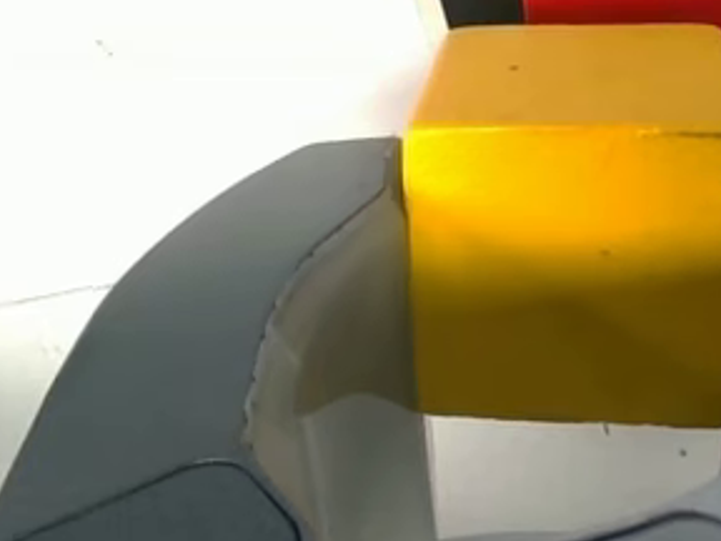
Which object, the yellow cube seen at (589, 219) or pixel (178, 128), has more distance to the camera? pixel (178, 128)
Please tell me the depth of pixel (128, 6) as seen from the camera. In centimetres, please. 21.9
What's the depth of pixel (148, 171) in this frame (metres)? 0.242
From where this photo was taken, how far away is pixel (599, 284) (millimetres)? 106
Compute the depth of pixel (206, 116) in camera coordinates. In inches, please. 9.1
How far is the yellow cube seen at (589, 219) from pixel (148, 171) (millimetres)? 159
